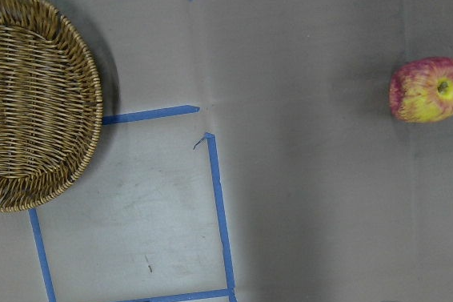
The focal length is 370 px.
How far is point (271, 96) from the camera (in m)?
0.442
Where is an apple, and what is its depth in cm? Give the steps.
Location: (428, 90)
Endpoints: (428, 58), (428, 122)
Apparent size = 122 − 58 = 64 px
True size ≈ 6.5 cm
Depth = focal length × true size / apparent size = 370 × 6.5 / 64 = 37.6 cm
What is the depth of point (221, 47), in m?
0.431
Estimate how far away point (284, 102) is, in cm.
44.3
